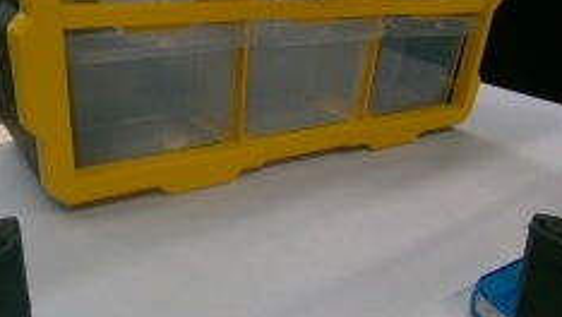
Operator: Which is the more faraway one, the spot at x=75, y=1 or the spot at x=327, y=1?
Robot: the spot at x=327, y=1
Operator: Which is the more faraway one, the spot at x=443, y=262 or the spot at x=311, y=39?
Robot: the spot at x=311, y=39
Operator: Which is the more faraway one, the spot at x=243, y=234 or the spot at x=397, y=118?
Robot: the spot at x=397, y=118
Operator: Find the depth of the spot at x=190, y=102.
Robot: 13.5 in
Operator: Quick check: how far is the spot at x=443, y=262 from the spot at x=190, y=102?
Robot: 7.2 in
